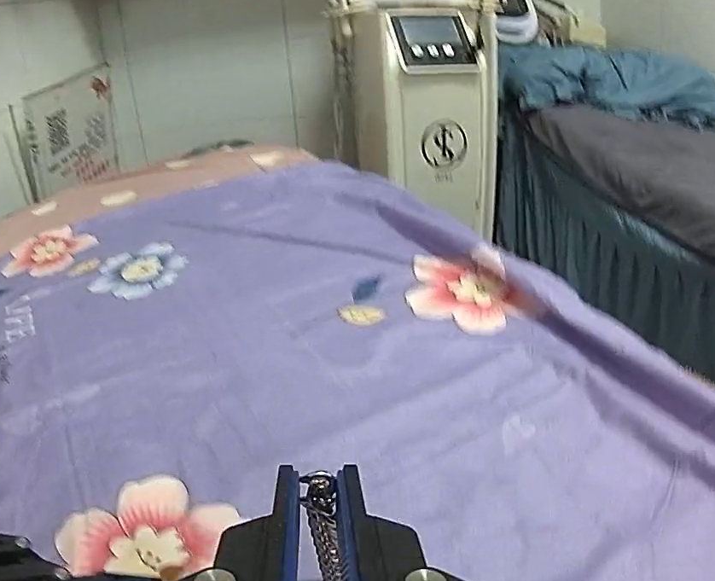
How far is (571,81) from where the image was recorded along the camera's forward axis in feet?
5.054

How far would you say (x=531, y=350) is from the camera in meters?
0.504

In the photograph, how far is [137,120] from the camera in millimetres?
1774

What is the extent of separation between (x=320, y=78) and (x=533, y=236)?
0.927 meters

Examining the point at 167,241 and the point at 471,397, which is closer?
the point at 471,397

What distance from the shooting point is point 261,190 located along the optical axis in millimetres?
880

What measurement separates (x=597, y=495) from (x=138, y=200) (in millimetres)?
870

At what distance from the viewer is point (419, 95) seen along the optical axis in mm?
1330

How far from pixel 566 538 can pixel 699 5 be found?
2135mm

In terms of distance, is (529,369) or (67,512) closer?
(67,512)

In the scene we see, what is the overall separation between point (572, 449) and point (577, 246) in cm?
115.4

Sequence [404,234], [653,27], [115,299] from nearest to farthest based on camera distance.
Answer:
[115,299]
[404,234]
[653,27]

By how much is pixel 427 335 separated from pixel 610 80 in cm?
148.9

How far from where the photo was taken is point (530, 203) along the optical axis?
170.1cm

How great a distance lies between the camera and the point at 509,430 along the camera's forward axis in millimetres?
419

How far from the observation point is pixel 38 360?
0.510 meters

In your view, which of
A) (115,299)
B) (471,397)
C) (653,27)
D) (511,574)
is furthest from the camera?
(653,27)

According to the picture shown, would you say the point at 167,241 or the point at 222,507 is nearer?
the point at 222,507

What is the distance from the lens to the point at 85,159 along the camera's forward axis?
147.7cm

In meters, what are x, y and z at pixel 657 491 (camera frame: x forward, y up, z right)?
(0.344, -0.150, 0.241)

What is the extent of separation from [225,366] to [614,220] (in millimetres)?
1018

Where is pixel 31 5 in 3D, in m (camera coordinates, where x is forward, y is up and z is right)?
(1.147, 0.867, -0.911)

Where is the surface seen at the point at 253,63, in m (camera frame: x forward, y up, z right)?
(1.729, 0.819, -0.352)
